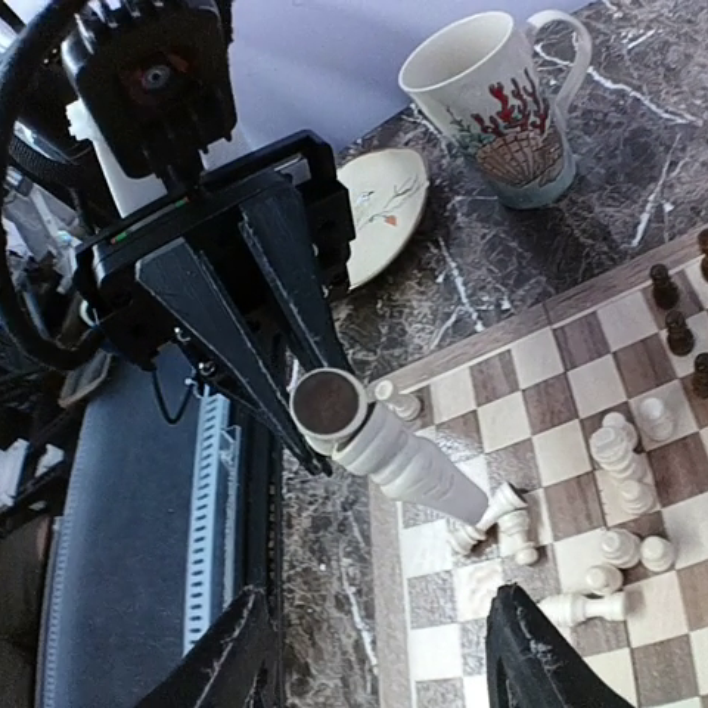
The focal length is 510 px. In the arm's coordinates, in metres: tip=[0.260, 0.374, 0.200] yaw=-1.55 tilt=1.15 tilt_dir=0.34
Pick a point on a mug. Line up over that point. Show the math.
Mug: pixel (469, 77)
Going straight down, the gripper lands at: (580, 625)
Offset right in the image ≈ 0.031 m, after correcting for the viewing angle (in raw pixels, the point is left of the landing spot)
Offset up in the image ≈ 0.289 m
Image right, in the arm's axes = (cos(yaw), sin(yaw)) = (cos(-1.55), sin(-1.55)) = (0.021, -1.000)
Image up, in the arm's axes = (-sin(yaw), cos(yaw)) = (1.000, 0.021)
Move = offset right · image right + offset up · image up = 0.031 · (0.021, -1.000) + 0.289 · (1.000, 0.021) = (0.290, -0.025) m
Target = tip + move = (0.260, 0.374) + (0.290, -0.025) = (0.550, 0.349) m
Distance to move = √(0.290² + (-0.025)²) = 0.291 m
Lined up before moving (within 0.02 m)? 0.291 ≥ 0.02, so no
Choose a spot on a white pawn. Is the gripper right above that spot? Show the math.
White pawn: pixel (620, 545)
Going straight down, the gripper lands at: (580, 625)
Offset right in the image ≈ 0.028 m
Offset up in the image ≈ 0.031 m
Image right, in the arm's axes = (cos(yaw), sin(yaw)) = (cos(-1.55), sin(-1.55)) = (0.021, -1.000)
Image up, in the arm's axes = (-sin(yaw), cos(yaw)) = (1.000, 0.021)
Move = offset right · image right + offset up · image up = 0.028 · (0.021, -1.000) + 0.031 · (1.000, 0.021) = (0.032, -0.027) m
Target = tip + move = (0.260, 0.374) + (0.032, -0.027) = (0.292, 0.347) m
Distance to move = √(0.032² + (-0.027)²) = 0.042 m
Lined up (within 0.02 m)? 0.042 ≥ 0.02, so no
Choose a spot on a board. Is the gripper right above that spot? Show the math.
Board: pixel (515, 398)
Going straight down, the gripper lands at: (580, 625)
Offset right in the image ≈ -0.019 m
Offset up in the image ≈ 0.131 m
Image right, in the arm's axes = (cos(yaw), sin(yaw)) = (cos(-1.55), sin(-1.55)) = (0.021, -1.000)
Image up, in the arm's axes = (-sin(yaw), cos(yaw)) = (1.000, 0.021)
Move = offset right · image right + offset up · image up = -0.019 · (0.021, -1.000) + 0.131 · (1.000, 0.021) = (0.131, 0.022) m
Target = tip + move = (0.260, 0.374) + (0.131, 0.022) = (0.391, 0.396) m
Distance to move = √(0.131² + 0.022²) = 0.133 m
Lined up (within 0.02 m)? 0.133 ≥ 0.02, so no
